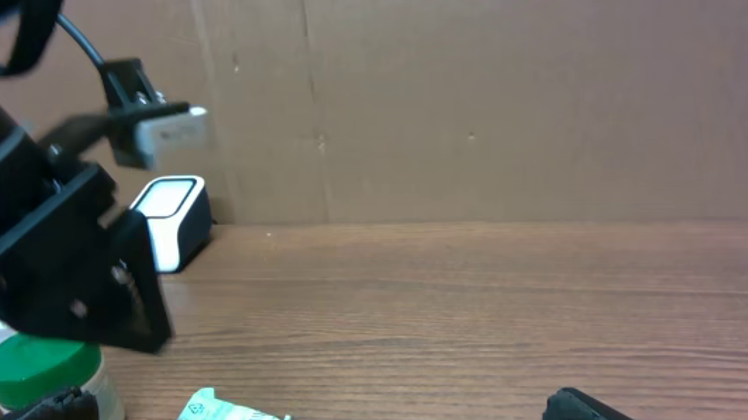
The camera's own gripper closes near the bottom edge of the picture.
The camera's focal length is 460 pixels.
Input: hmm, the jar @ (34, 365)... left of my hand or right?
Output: left
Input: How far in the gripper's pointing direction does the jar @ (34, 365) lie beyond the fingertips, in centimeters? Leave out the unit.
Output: 15.6
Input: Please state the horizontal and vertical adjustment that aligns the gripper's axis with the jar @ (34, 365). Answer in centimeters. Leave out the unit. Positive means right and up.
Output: (-18.8, -12.0)
